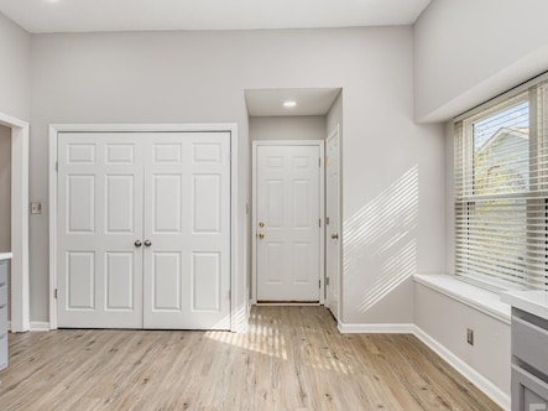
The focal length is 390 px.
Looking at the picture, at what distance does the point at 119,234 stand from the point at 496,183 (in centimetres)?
334

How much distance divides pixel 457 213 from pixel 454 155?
53 centimetres

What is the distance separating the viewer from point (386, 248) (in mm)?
3749

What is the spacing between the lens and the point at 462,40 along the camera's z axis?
282 cm

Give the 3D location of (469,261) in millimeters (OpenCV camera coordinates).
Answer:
(1667, 482, 3354)

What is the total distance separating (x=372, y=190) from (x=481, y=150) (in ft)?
3.18

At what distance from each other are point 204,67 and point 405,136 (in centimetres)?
206

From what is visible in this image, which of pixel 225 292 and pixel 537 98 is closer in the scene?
pixel 537 98

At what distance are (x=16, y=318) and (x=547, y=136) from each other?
183 inches

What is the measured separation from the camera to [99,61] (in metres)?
3.80

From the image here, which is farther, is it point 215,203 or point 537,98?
point 215,203

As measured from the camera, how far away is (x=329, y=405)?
2357 mm

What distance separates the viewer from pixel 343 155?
3818mm

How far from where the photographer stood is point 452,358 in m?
2.99

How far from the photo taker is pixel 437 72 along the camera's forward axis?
3240 millimetres

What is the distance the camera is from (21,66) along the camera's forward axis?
12.0 feet

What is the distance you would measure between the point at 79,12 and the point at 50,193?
171cm

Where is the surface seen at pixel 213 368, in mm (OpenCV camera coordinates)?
(-462, 1235, 2898)

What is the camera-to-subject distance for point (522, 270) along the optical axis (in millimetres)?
2617

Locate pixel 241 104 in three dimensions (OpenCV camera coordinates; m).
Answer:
(-0.32, -0.99, 3.80)

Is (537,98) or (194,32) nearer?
(537,98)
